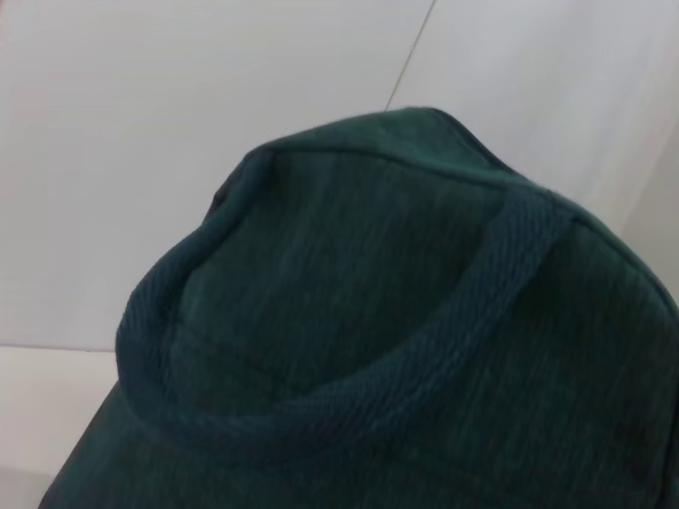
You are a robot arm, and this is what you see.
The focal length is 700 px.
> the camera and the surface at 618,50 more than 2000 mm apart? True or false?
false
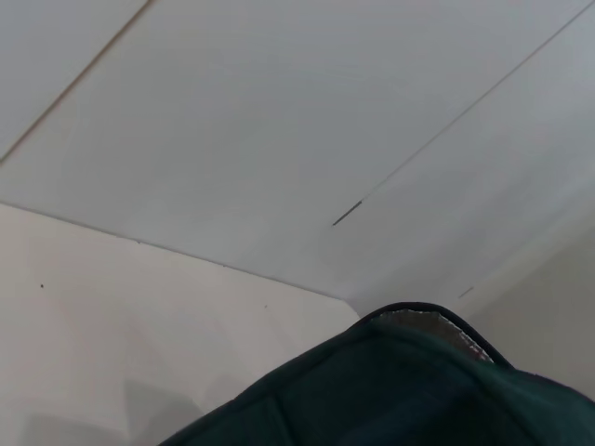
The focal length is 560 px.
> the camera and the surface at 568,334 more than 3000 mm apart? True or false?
false
